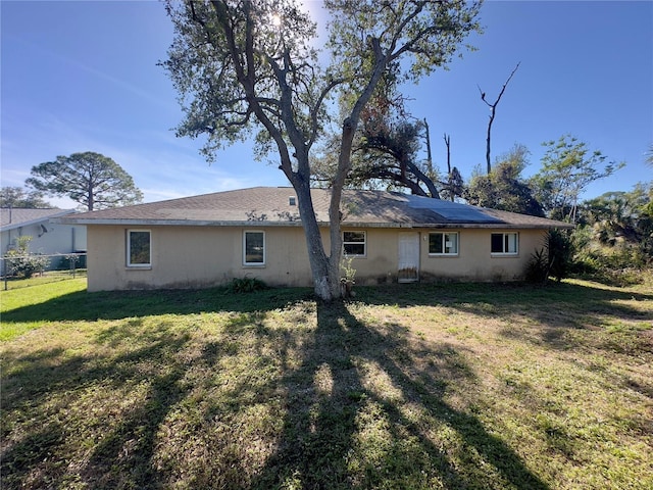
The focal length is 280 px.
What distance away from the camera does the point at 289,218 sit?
9992 millimetres

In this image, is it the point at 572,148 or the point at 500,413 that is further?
the point at 572,148

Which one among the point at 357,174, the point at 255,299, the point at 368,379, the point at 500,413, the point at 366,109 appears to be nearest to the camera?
the point at 500,413

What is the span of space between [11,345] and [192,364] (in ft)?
11.7

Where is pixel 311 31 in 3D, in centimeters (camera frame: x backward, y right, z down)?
(-941, -50, -725)

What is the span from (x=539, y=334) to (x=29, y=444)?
766 centimetres

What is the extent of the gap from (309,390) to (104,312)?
626 cm

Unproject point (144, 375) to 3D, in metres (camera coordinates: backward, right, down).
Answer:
(-3.84, -2.52, 1.80)

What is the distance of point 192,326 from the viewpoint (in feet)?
19.3

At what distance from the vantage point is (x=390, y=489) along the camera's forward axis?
211cm

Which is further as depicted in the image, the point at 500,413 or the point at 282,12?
the point at 282,12

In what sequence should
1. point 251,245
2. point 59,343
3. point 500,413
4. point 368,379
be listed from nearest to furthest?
point 500,413
point 368,379
point 59,343
point 251,245

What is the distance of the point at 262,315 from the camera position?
6.68m

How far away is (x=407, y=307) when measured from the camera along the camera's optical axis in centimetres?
768

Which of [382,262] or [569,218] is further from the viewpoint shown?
[569,218]

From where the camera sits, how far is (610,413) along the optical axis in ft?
9.91

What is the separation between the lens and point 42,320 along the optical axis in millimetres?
6273

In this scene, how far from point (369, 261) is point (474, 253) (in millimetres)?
4531

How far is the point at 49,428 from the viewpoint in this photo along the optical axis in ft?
9.13

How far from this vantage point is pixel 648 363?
168 inches

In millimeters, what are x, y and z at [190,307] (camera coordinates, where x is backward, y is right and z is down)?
(-7402, -3633, 1674)

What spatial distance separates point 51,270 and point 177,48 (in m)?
15.8

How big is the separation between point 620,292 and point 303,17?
14.3m
